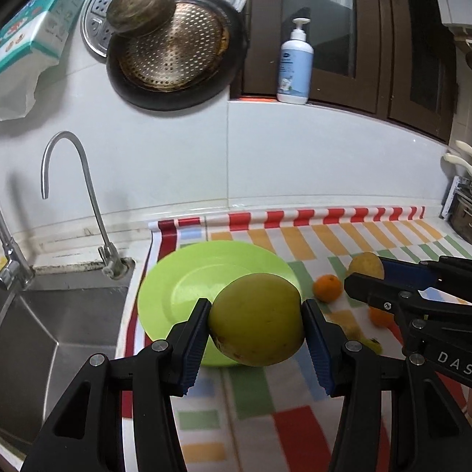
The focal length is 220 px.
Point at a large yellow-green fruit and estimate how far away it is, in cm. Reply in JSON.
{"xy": [256, 325], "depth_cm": 9.1}
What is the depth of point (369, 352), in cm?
6.9
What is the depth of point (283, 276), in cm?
31.8
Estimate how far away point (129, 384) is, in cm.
6.1
